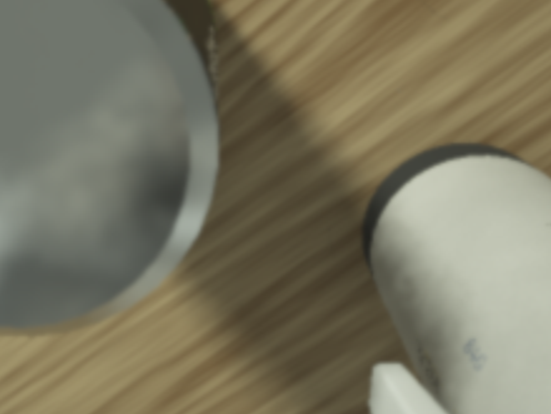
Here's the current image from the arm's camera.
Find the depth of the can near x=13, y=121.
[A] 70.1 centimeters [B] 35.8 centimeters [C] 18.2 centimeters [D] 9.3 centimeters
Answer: D
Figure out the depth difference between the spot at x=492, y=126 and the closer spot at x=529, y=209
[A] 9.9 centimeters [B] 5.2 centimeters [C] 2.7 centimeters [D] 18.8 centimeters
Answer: B
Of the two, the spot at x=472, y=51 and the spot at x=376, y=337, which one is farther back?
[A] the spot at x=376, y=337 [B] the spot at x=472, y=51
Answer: A
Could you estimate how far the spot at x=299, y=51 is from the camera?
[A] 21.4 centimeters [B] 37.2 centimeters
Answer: A
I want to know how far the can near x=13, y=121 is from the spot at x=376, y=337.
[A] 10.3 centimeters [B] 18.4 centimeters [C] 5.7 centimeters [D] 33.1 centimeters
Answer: B
